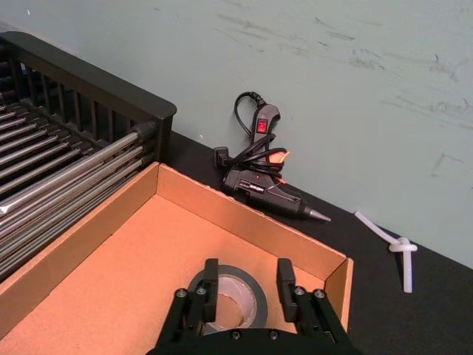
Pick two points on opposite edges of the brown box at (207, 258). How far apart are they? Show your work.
Real size ≈ 23.5 cm
Edges: (31, 260), (346, 257)
Size in pixels = √((346 − 31)² + (260 − 257)²) = 315 px
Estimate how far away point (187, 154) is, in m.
0.373
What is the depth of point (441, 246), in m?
0.334
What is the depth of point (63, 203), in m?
0.201
